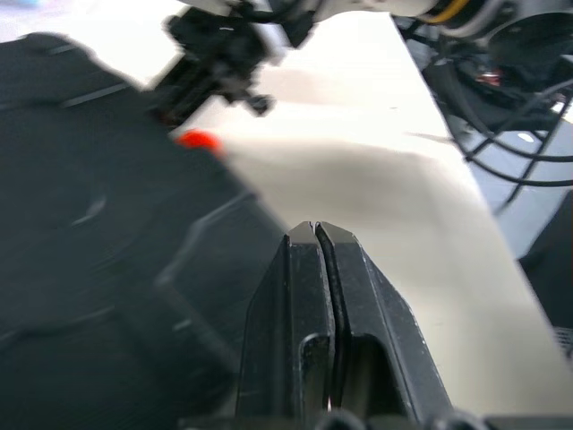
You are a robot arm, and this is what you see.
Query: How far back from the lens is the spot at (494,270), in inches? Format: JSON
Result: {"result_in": 9}
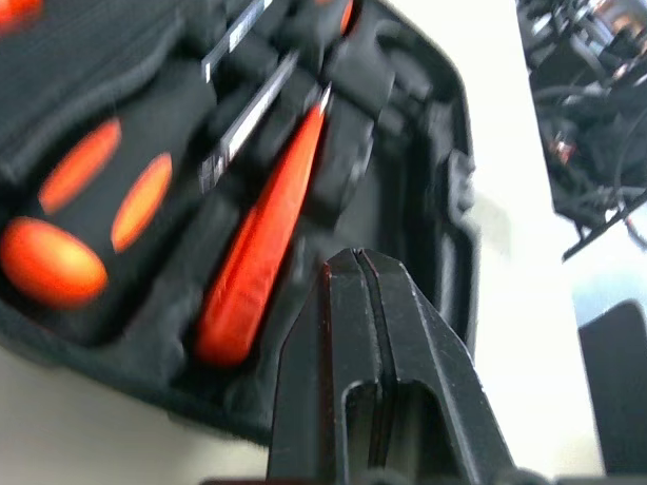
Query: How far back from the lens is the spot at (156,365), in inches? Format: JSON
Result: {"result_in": 3}
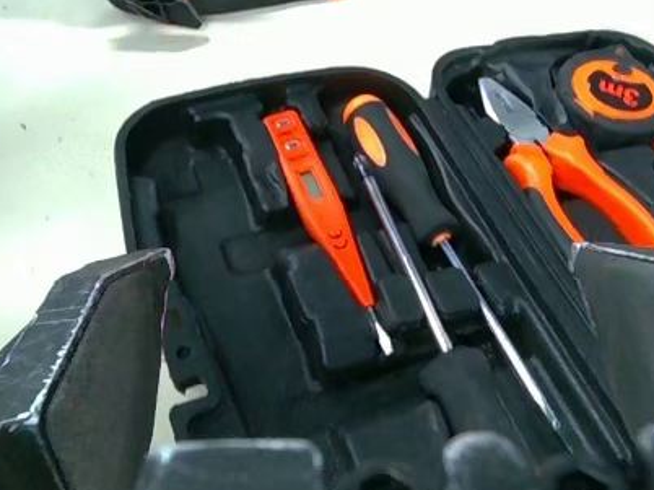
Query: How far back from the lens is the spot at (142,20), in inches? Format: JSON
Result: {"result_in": 14}
